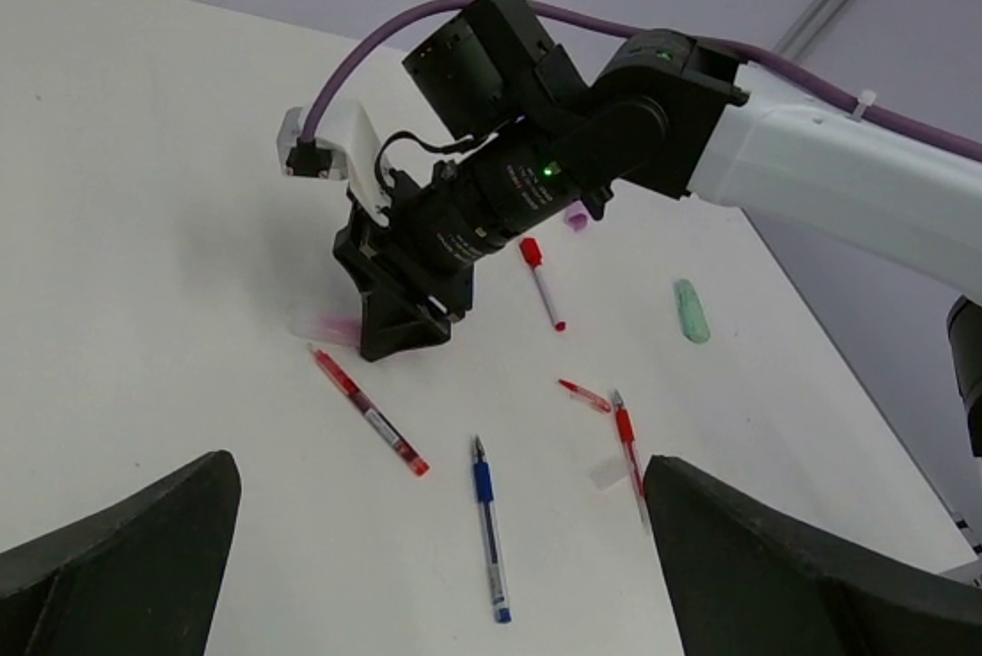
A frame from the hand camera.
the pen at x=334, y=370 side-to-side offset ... Left by 0.086 meters
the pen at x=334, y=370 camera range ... 0.491 meters
